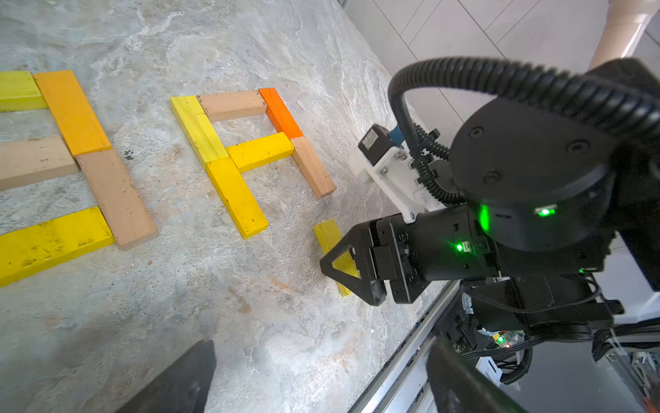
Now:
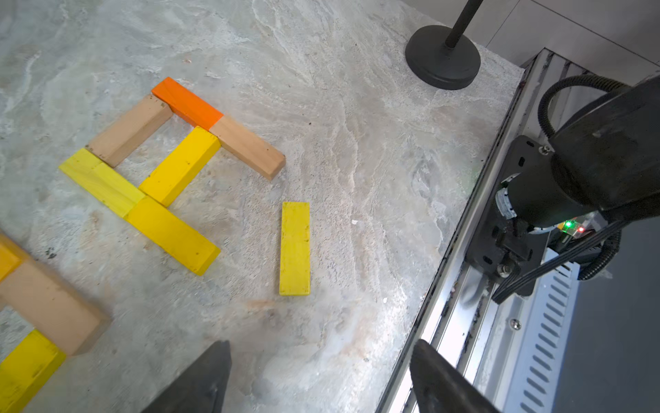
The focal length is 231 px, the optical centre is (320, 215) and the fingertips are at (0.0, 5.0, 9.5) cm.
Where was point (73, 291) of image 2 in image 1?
[138, 195]
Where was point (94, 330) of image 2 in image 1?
[145, 236]
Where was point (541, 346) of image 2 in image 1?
out of view
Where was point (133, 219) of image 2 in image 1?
[213, 168]
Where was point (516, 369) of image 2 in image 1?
out of view
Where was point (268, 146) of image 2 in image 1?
[327, 174]
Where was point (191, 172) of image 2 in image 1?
[266, 160]
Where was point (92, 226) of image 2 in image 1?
[171, 154]
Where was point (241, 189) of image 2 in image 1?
[295, 192]
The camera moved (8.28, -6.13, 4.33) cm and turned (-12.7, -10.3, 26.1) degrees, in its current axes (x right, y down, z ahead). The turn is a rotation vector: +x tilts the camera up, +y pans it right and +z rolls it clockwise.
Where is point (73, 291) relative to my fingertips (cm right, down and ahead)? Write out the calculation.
In image 1: (138, 195)
Lens distortion: small
Corrected for the turn = (138, 195) rotated by (12.7, 10.3, -26.1) degrees = (193, 215)
Shift in x = 193 - 73 = 120 px
Pixels from centre = 193 - 320 = -127 px
Depth = (focal length · move right - pixels from centre · move ahead) / shift = (231 · 8.28 - (-127) · 4.33) / 120 = (1912.68 - (-549.91)) / 120 = 2462.59 / 120 = 20.5 cm
Right of the camera ≈ -22.0 cm
Down from the camera ≈ 6.2 cm
From the fingertips = (right, down, depth) - fingertips = (-22.0, 6.2, 20.5) - (0.0, 5.0, 9.5) = (-22.0, 1.2, 11.0) cm
Between the fingers? no
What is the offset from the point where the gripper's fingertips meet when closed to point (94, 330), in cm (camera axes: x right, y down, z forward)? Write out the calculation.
In image 1: (145, 236)
Lens distortion: small
Corrected for the turn = (145, 236) rotated by (12.7, 10.3, -26.1) degrees = (218, 244)
Shift in x = 218 - 94 = 124 px
Pixels from centre = 218 - 320 = -102 px
Depth = (focal length · move right - pixels from centre · move ahead) / shift = (231 · 8.28 - (-102) · 4.33) / 124 = (1912.68 - (-441.66)) / 124 = 2354.34 / 124 = 19.0 cm
Right of the camera ≈ -18.7 cm
Down from the camera ≈ 8.8 cm
From the fingertips = (right, down, depth) - fingertips = (-18.7, 8.8, 19.0) - (0.0, 5.0, 9.5) = (-18.7, 3.8, 9.5) cm
Between the fingers? no
